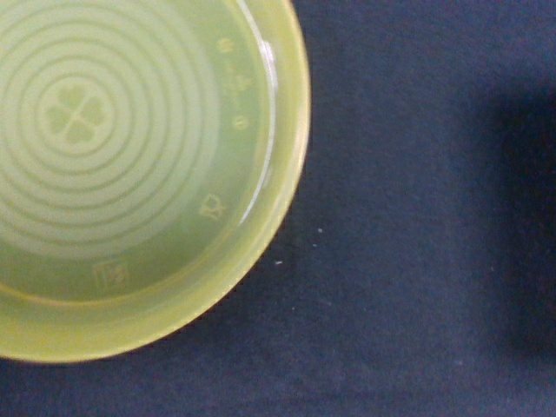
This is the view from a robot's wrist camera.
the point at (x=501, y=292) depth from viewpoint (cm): 21
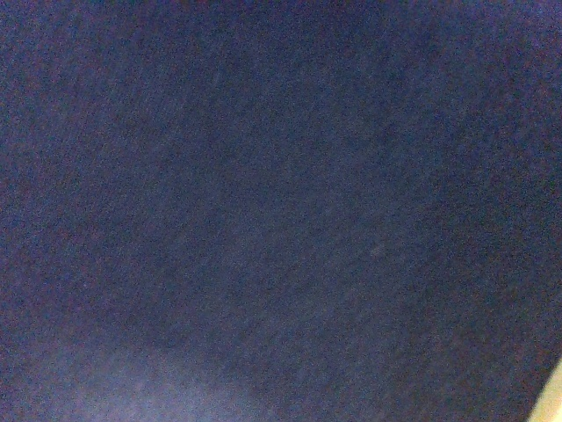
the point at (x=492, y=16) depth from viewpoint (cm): 8
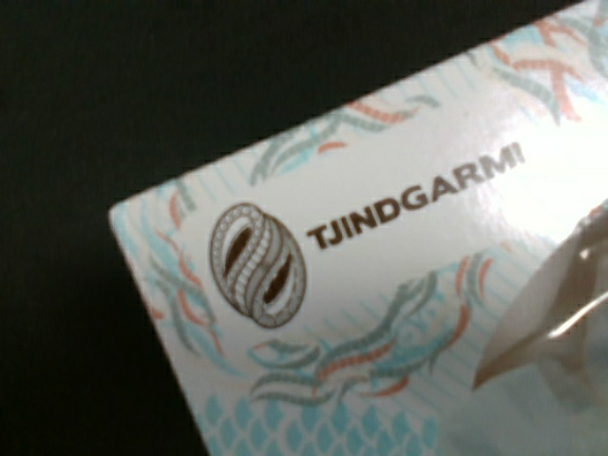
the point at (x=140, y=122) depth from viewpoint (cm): 18
